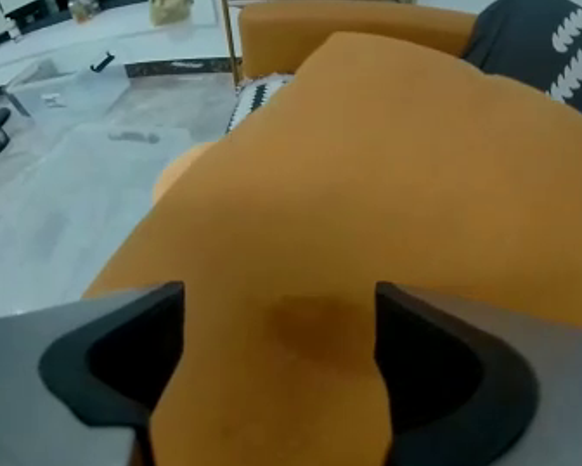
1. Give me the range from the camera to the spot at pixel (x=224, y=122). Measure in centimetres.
It's about 100.7 centimetres away.
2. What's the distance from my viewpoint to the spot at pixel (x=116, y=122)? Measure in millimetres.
1038 millimetres from the camera.
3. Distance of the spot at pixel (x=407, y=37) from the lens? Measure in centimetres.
About 42.9 centimetres from the camera.
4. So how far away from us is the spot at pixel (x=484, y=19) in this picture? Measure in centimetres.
Looks like 37.1 centimetres.
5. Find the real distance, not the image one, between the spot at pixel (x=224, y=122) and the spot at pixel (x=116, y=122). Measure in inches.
Roughly 22.7 inches.
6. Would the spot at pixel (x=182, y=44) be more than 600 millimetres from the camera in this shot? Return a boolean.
true
